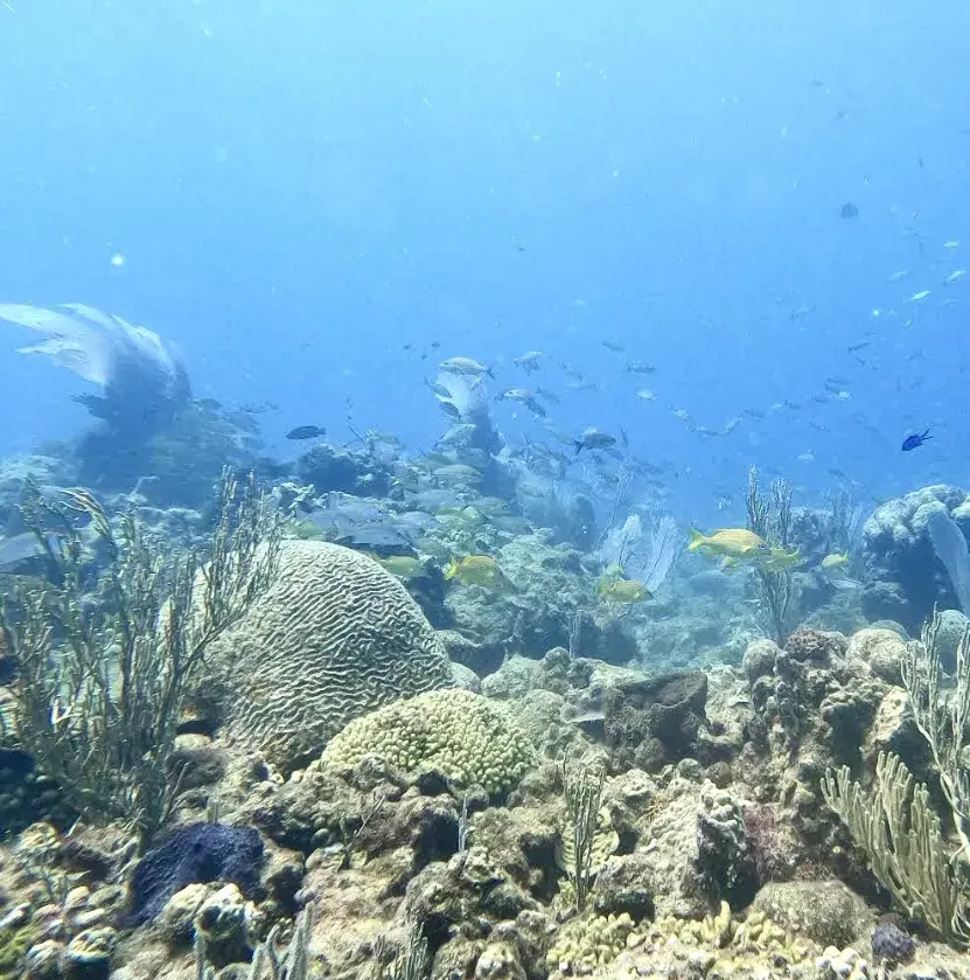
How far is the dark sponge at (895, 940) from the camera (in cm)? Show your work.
Edges: (870, 943), (914, 943)
True size ≈ 17.9 cm
Apparent size = 914 - 870 = 44 px
Focal length ≈ 640 px
Depth = focal length × true size / apparent size = 640 × 17.9 / 44 = 260.4 cm
